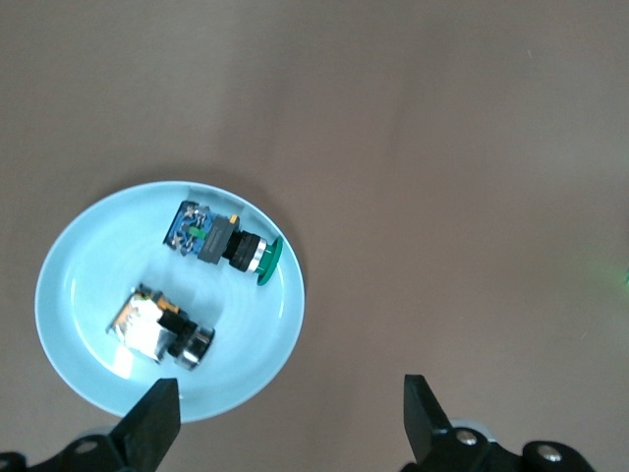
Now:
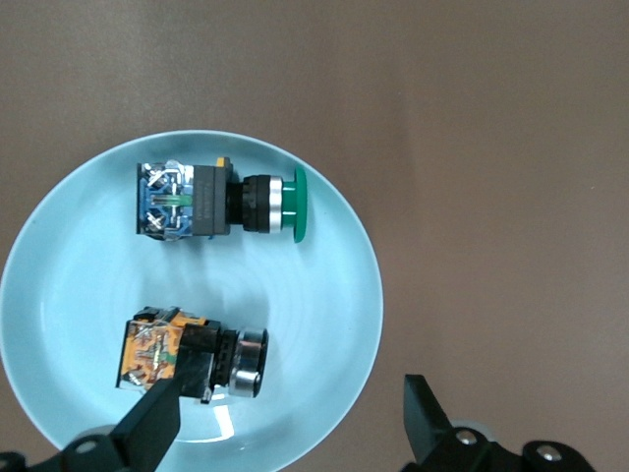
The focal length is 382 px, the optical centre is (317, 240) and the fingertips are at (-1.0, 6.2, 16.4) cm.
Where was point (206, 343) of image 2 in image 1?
[174, 326]
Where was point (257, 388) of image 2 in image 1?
[195, 366]
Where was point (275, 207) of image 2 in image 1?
[256, 260]
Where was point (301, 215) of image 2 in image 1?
[269, 271]
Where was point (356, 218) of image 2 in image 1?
[301, 283]
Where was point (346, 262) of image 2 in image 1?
[283, 306]
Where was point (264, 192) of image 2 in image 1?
[253, 248]
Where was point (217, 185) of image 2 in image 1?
[226, 233]
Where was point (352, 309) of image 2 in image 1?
[274, 335]
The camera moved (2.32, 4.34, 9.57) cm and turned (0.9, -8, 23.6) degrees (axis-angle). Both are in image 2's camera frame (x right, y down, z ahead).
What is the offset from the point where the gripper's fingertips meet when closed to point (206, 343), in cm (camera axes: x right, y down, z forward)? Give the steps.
Same point in image 1: (174, 326)
Lens distortion: small
Without the rotation = (174, 326) rotated by (-0.9, 8, -23.6) degrees = (276, 367)
Disparity in x = 276 − 206 = 70 px
Pixels from centre = 276 − 317 = -41 px
Depth = (focal length × move right − pixels from centre × move ahead) ÷ disparity = (382 × 2.32 − (-41) × 9.57) ÷ 70 = (886.24 − (-392.37)) ÷ 70 = 1278.61 ÷ 70 = 18.3 cm
Right of the camera = (x − centre x) × depth ÷ focal length = (206 − 317) × 18.3 ÷ 382 = -5.3 cm
Down from the camera = (y − centre y) × depth ÷ focal length = (343 − 240) × 18.3 ÷ 382 = 4.9 cm
Offset = (right, down, depth) − fingertips = (-5.3, 4.9, 18.3) − (-1.0, 6.2, 16.4) = (-4.3, -1.3, 1.9) cm
Between the fingers? no
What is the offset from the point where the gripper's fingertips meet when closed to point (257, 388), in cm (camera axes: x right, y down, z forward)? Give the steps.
Same point in image 1: (195, 366)
Lens distortion: small
Without the rotation = (195, 366) rotated by (-0.9, 8, -23.6) degrees = (310, 396)
Disparity in x = 310 − 257 = 53 px
Pixels from centre = 310 − 317 = -7 px
Depth = (focal length × move right − pixels from centre × move ahead) ÷ disparity = (382 × 2.32 − (-7) × 9.57) ÷ 53 = (886.24 − (-66.99)) ÷ 53 = 953.23 ÷ 53 = 18.0 cm
Right of the camera = (x − centre x) × depth ÷ focal length = (257 − 317) × 18.0 ÷ 382 = -2.8 cm
Down from the camera = (y − centre y) × depth ÷ focal length = (388 − 240) × 18.0 ÷ 382 = 7.0 cm
Offset = (right, down, depth) − fingertips = (-2.8, 7.0, 18.0) − (-1.0, 6.2, 16.4) = (-1.8, 0.8, 1.6) cm
Between the fingers? maybe
